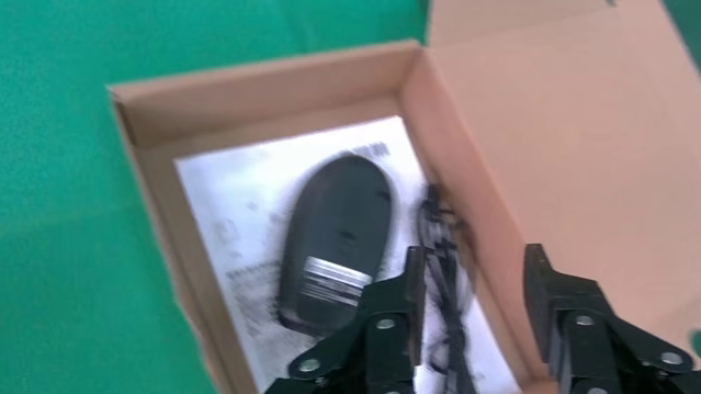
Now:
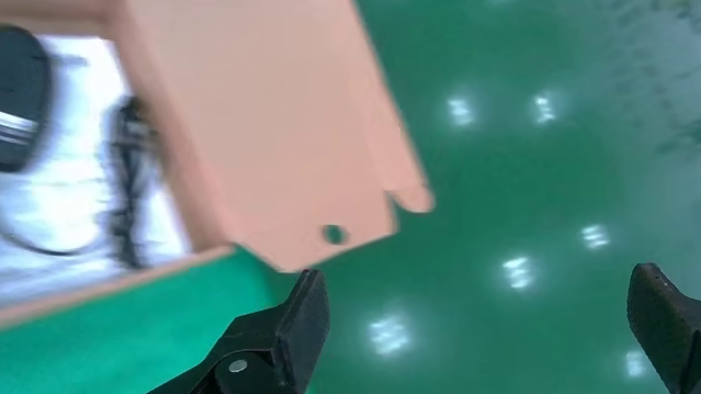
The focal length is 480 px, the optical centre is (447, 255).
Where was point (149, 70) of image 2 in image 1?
[457, 149]
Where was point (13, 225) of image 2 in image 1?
hidden
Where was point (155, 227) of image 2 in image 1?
[480, 353]
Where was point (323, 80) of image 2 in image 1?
[653, 123]
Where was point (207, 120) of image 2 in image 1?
[539, 206]
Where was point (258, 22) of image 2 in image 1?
[572, 61]
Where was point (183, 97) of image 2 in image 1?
[509, 180]
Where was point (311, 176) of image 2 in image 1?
[662, 261]
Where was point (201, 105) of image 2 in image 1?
[529, 188]
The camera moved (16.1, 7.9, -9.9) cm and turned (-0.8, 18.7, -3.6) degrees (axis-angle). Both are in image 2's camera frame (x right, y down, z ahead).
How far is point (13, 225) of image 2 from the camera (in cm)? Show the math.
Same point in image 1: hidden, so can't triangulate
Depth ≈ 33.9 cm
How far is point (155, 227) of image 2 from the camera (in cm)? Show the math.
Same point in image 1: (480, 353)
Lens distortion: small
Without the rotation = (480, 353) rotated by (0.8, -18.7, 3.6) degrees = (314, 346)
Parallax in x = 314 − 155 = 159 px
Pixels from centre = 314 − 447 = -133 px
Depth = (focal length × move right − pixels from centre × move ahead) / parallax = (480 × 16.1 − (-133) × (-9.9)) / 159 = (7728 − 1316.7) / 159 = 6411.3 / 159 = 40.3 cm
